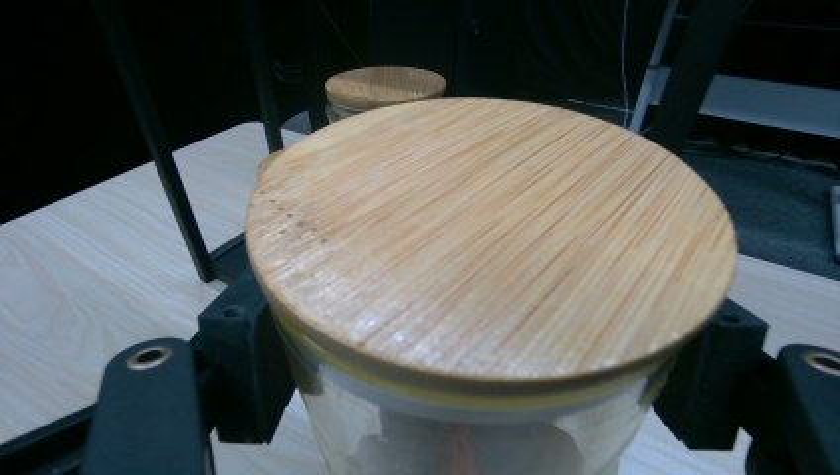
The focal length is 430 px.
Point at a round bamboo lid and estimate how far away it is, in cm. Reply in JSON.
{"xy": [492, 244], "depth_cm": 6.0}
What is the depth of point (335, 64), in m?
1.585
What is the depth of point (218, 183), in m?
0.495
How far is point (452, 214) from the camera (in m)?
0.065
